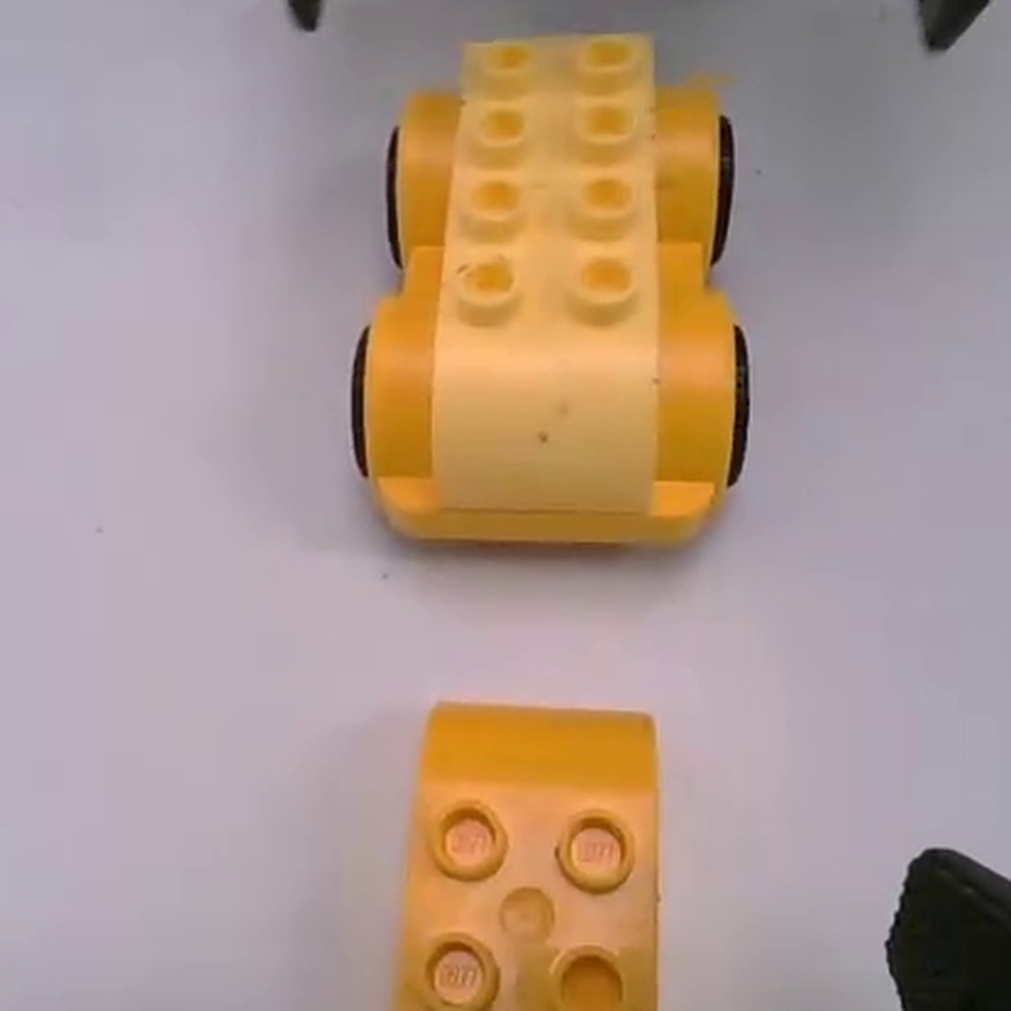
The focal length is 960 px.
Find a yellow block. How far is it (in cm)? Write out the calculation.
Location: (526, 1007)
Edges: (403, 922), (654, 925)
Apparent size = sqrt((654 - 403)^2 + (925 - 922)^2) = 251 px
Physical size: about 3.0 cm
Depth = focal length * physical size / apparent size = 960 * 3.0 / 251 = 11.5 cm
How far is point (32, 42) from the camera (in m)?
0.238
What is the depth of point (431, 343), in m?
0.139
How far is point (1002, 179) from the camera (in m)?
0.187
